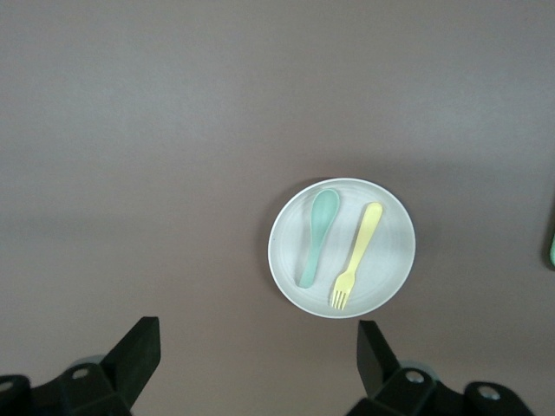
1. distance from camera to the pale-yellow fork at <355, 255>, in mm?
470 mm
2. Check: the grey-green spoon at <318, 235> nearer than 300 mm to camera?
nope
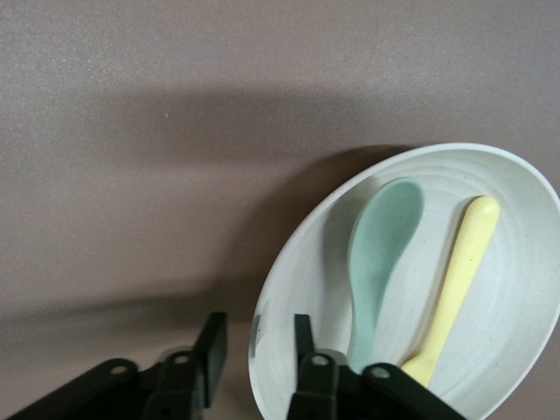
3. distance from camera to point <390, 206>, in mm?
167 mm
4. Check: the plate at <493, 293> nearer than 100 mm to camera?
nope
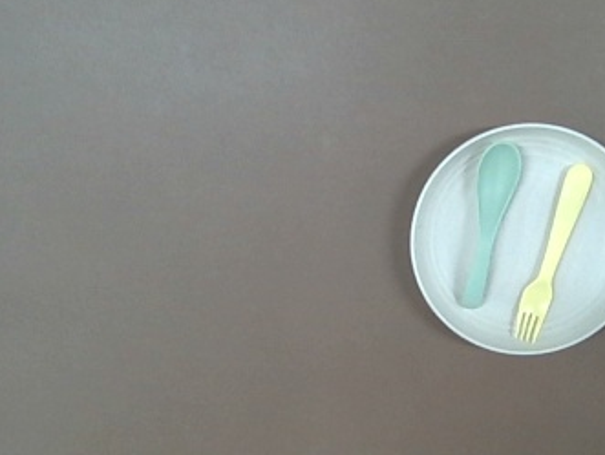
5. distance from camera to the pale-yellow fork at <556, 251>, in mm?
590 mm
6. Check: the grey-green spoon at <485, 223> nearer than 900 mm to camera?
yep
